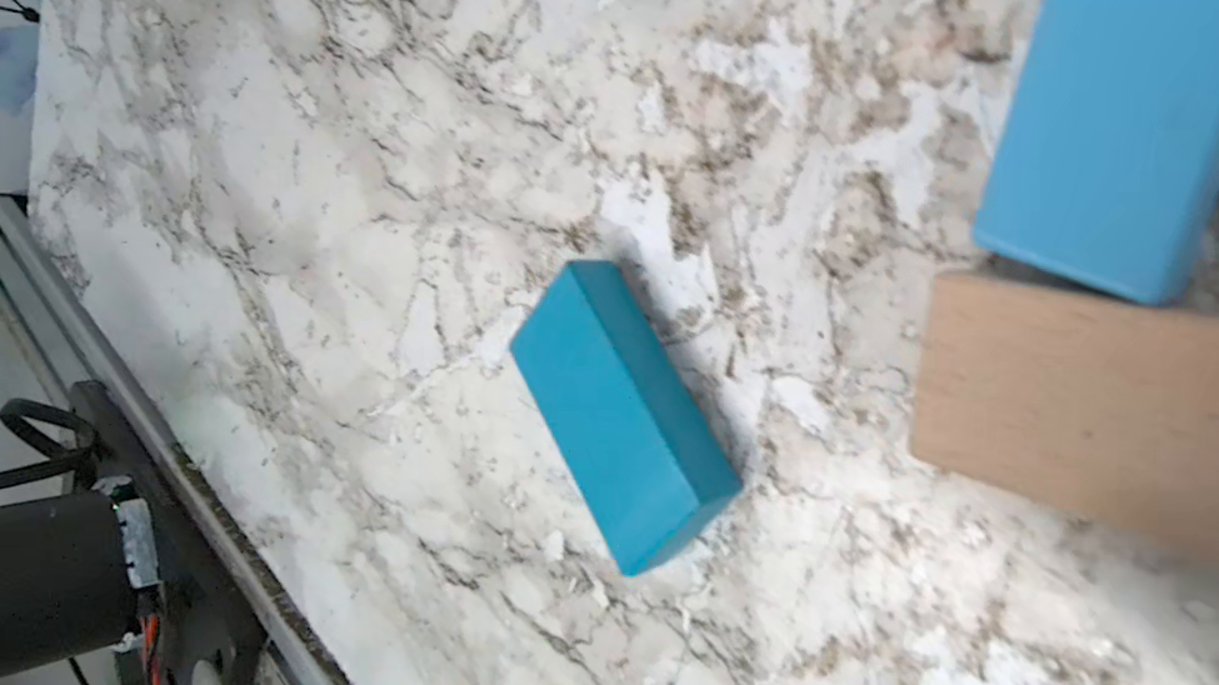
### Suppose a straight sweep across the picture passes the tan bare-wood rectangular block at 1205,431 and then the teal rectangular block at 630,431. Does it end on the right or left side?
Left.

### Would pushing the teal rectangular block at 630,431 to the right, as seen from the camera, move it toward the tan bare-wood rectangular block at 1205,431?
Yes.

